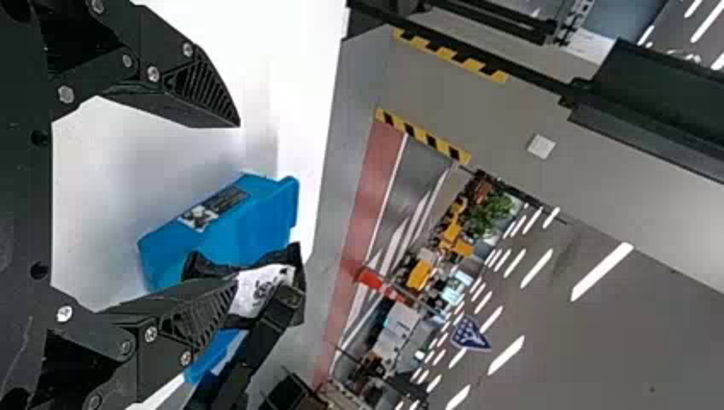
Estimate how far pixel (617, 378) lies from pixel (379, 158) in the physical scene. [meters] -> 3.08 m
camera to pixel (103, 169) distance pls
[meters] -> 0.35 m
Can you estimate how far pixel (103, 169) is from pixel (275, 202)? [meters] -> 0.25 m
